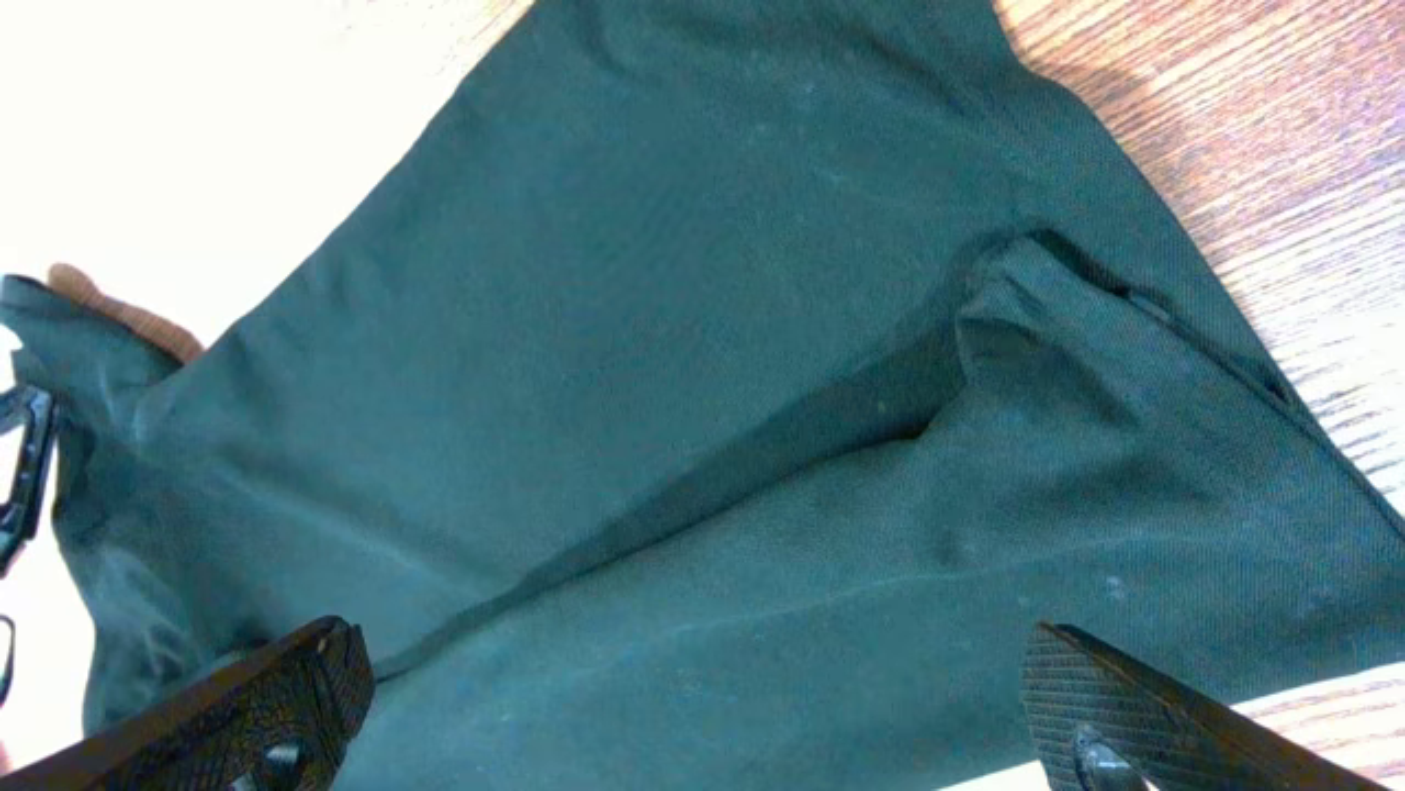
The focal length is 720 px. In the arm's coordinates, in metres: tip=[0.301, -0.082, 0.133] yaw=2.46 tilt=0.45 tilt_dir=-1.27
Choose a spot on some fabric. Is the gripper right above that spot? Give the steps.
Fabric: at (758, 387)
Where the gripper would land: (866, 425)
Gap right in the picture: about -0.036 m
Gap up in the picture: about 0.009 m
Picture right, in the arm's axes = (cos(yaw), sin(yaw)) = (cos(2.46), sin(2.46)) = (-0.777, 0.630)
Picture up, in the arm's axes = (-sin(yaw), cos(yaw)) = (-0.630, -0.777)
Move = gap right * picture right + gap up * picture up = -0.036 * (-0.777, 0.630) + 0.009 * (-0.630, -0.777) = (0.022, -0.030) m
New position = tip + move = (0.301, -0.082) + (0.022, -0.030) = (0.323, -0.112) m
Length of the move = sqrt(0.022^2 + (-0.030)^2) = 0.037 m
Lined up (within 0.02 m)? 0.037 >= 0.02, so no
